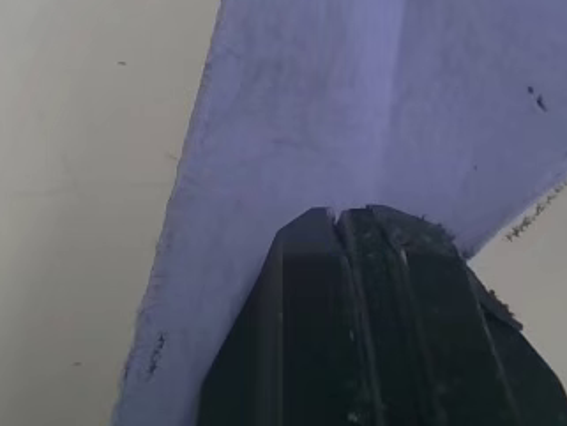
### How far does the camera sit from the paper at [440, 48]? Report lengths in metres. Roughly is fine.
0.11 metres

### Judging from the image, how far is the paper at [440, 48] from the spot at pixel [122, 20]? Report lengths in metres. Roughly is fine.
0.06 metres

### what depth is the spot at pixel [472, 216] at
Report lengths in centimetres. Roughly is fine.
10 centimetres

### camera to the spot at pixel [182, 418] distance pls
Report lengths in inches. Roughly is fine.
3 inches

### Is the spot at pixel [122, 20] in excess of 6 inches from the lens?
no

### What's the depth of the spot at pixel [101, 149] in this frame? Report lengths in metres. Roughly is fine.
0.11 metres

